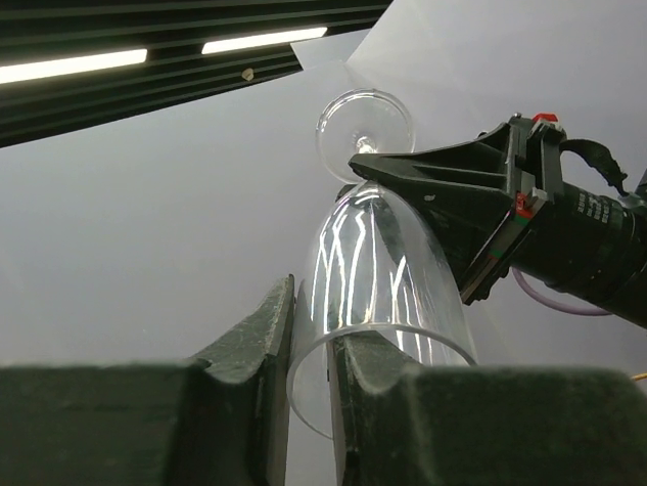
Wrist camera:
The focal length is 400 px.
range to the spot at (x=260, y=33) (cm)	291.5
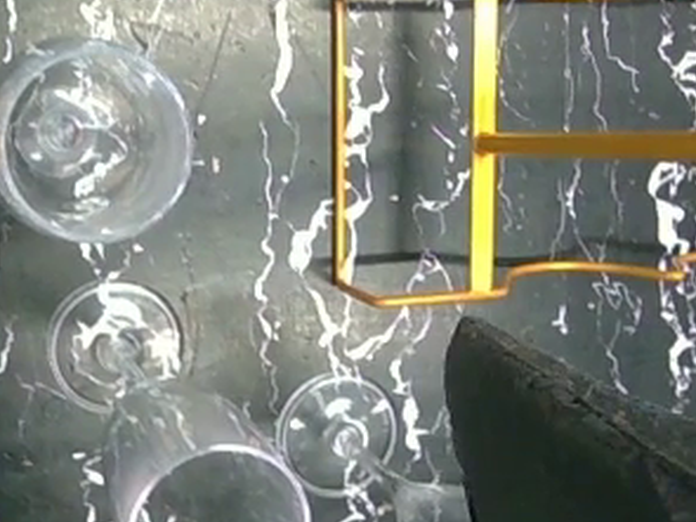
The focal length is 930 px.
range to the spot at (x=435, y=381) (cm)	52.2
